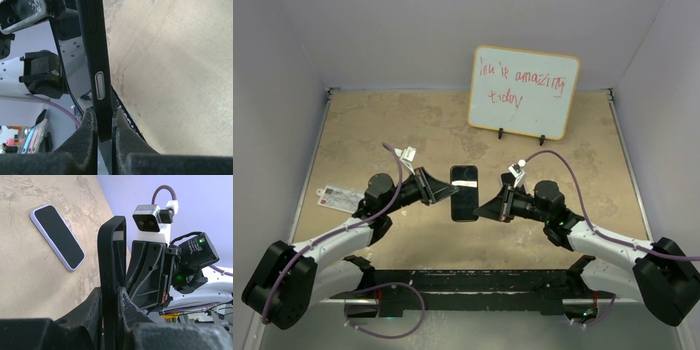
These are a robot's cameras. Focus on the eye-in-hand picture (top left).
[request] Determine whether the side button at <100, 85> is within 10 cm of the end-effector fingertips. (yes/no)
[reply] Yes
